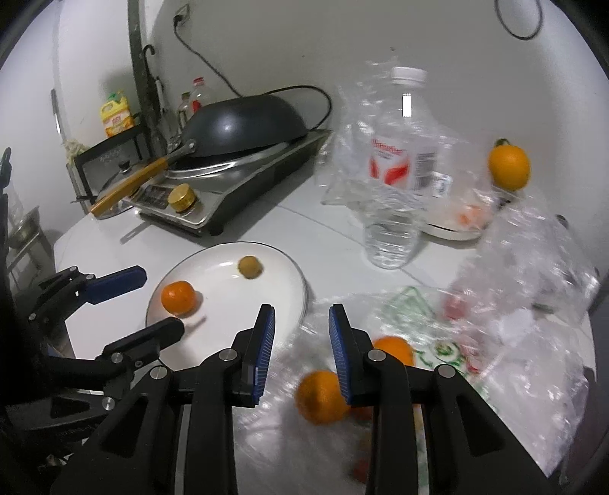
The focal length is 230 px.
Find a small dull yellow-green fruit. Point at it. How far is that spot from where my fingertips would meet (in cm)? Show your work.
Where the fingertips would meet: pixel (302, 313), depth: about 12.9 cm
Small dull yellow-green fruit: pixel (249, 267), depth: about 26.1 cm
Ahead = object depth - fingertip depth = 26.1 - 12.9 = 13.2 cm
Right of the fingertips: about -6.0 cm
Down from the fingertips: about -1.6 cm
Straight-line distance = sqrt(ahead^2 + right^2 + down^2) = sqrt(13.2^2 + (-6.0)^2 + (-1.6)^2) = 14.6 cm
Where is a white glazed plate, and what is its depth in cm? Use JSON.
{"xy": [300, 281], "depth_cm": 23.1}
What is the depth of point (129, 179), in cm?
34.0
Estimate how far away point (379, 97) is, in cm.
25.1
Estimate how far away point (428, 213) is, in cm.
28.1
